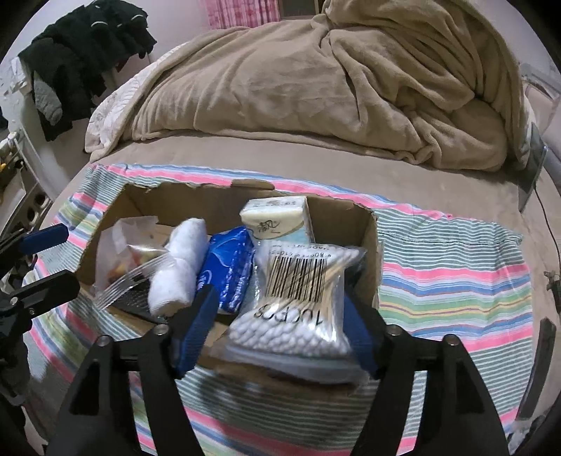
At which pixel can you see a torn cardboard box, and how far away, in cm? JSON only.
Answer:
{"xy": [371, 227], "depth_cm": 13.6}

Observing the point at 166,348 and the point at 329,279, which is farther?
the point at 329,279

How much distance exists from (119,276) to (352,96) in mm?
380

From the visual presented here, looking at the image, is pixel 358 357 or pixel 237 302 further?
pixel 237 302

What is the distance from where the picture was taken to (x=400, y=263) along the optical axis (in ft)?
0.623

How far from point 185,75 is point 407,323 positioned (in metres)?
0.595

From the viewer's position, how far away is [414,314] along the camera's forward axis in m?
0.158

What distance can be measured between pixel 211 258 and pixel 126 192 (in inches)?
5.57

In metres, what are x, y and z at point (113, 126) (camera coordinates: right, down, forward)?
(-0.488, -0.308, 0.448)

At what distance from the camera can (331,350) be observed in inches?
3.33

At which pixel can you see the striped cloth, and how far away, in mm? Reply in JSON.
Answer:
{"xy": [456, 280], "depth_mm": 163}

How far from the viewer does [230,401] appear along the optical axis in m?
0.127

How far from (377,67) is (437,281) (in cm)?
31.8

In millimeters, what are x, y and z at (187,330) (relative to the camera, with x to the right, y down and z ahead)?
(-36, 40, 74)

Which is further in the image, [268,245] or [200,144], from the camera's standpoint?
[200,144]

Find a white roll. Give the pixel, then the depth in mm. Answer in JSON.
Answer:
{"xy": [179, 266], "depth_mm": 141}

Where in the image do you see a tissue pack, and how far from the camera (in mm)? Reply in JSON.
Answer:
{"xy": [277, 217], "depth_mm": 142}

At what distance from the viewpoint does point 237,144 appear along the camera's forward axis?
383mm

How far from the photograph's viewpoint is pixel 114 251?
0.418 feet

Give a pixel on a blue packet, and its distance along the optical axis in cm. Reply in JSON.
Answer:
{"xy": [228, 266], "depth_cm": 15.6}

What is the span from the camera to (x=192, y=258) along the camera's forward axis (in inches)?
6.11

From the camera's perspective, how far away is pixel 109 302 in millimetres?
118
